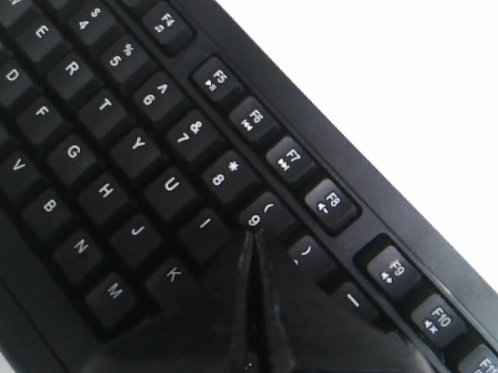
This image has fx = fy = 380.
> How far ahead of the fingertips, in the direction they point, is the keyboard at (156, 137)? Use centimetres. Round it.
Approximately 3 centimetres
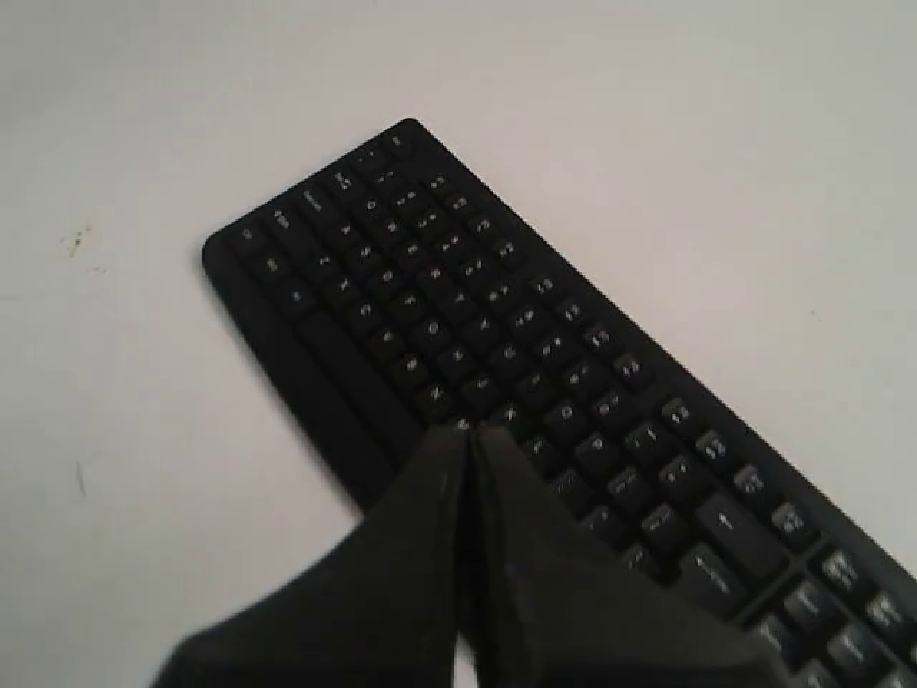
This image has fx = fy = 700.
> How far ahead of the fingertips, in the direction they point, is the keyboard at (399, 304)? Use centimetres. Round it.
Approximately 22 centimetres
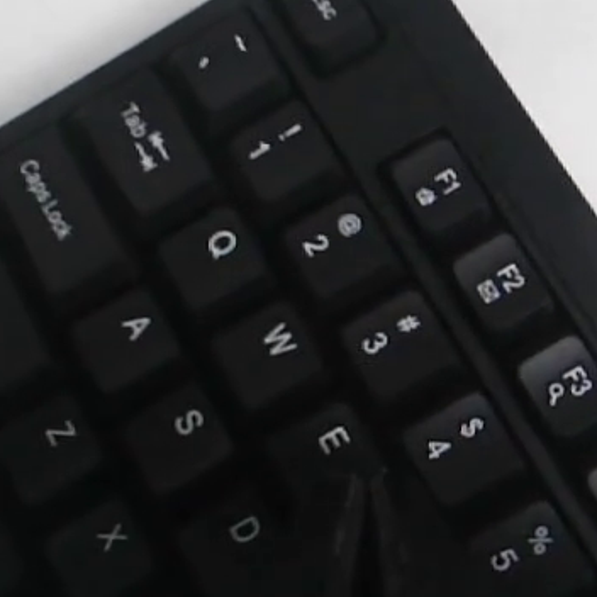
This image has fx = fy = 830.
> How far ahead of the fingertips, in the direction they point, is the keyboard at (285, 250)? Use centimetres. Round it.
Approximately 3 centimetres
